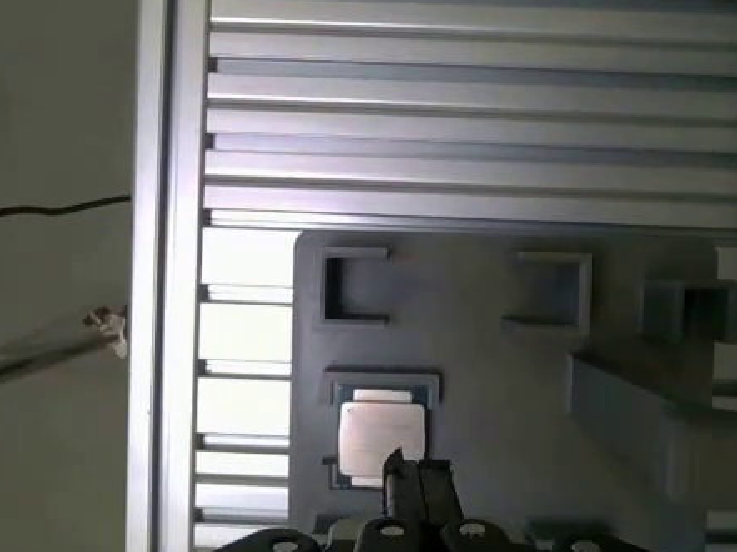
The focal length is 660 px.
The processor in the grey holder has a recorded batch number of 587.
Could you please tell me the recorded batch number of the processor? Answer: The processor's recorded batch number is 587.
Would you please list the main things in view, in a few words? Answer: CPU, grey fixture plate, grooved metal surface, black gripper, dark cable
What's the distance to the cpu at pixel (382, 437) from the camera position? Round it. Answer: Approximately 0.33 m
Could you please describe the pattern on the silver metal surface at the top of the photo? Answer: It has long parallel ridges and grooves running across it.
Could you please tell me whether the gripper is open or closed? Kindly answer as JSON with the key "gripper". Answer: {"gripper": "closed"}
